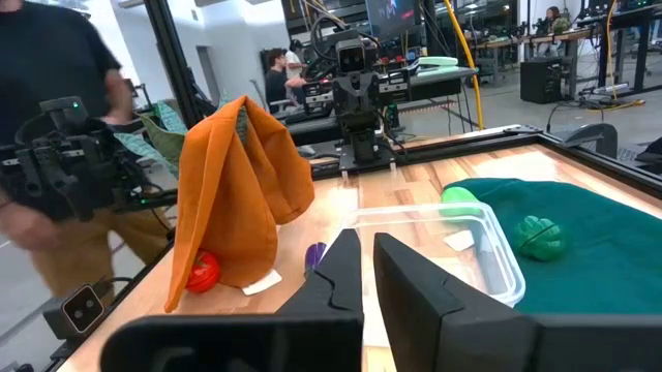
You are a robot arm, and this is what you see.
jaw tip to the dark green cloth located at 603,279 distance: 33.2 centimetres.
lateral correction for the light green toy fruit located at 539,236: Right.
the light green toy fruit located at 539,236 offset from fingertips along pointing direction: 21.9 centimetres.
